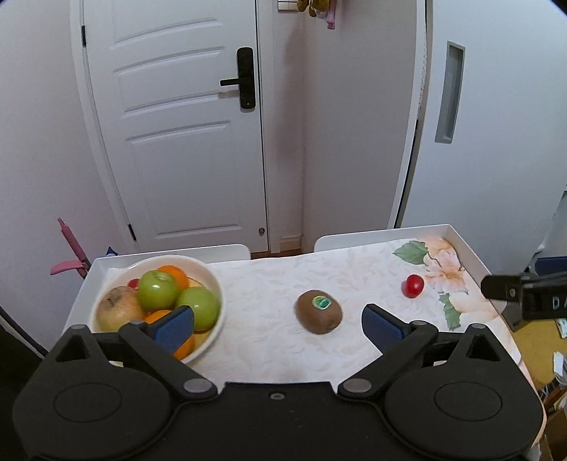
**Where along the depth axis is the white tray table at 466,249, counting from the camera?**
0.404 meters

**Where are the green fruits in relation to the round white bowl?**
The green fruits are in the round white bowl.

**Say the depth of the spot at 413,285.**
0.359 meters

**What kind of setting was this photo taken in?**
It was taken indoors, in a room with a closed door in the background.

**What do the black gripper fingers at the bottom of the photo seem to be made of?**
Black plastic

